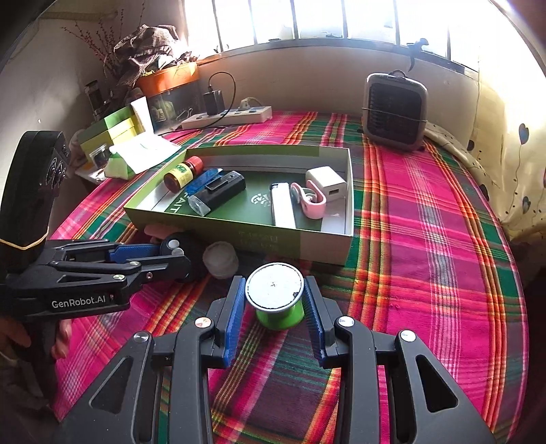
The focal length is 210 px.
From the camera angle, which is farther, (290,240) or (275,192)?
(275,192)

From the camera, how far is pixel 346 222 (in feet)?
0.617

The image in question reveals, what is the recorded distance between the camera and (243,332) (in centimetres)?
13.6

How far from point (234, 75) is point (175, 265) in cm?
68.5

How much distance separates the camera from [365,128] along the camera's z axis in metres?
0.326

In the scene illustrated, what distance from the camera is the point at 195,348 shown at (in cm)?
6.4

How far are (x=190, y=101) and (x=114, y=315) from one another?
76.0 centimetres

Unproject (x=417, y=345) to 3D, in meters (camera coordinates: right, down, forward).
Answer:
(0.056, 0.045, 0.057)

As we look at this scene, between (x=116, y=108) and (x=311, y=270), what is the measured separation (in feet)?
2.892

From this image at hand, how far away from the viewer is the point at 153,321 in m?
0.144

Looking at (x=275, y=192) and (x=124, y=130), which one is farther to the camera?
(x=124, y=130)

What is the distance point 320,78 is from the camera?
18.06 inches

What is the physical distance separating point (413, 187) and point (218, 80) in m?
0.707

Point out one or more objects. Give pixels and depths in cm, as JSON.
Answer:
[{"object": "white power strip", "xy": [228, 118], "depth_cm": 47.2}, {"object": "shallow green cardboard box", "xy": [317, 244], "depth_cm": 15.4}, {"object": "grey fan heater", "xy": [393, 109], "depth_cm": 26.9}, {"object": "bright plaid cloth", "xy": [426, 239], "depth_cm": 16.9}]

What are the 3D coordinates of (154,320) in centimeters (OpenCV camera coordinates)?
(-9.8, 7.6, 14.4)

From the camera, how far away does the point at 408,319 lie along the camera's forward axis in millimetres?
121

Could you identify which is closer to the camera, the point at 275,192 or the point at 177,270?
the point at 177,270

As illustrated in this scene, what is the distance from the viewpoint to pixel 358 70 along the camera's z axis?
394mm
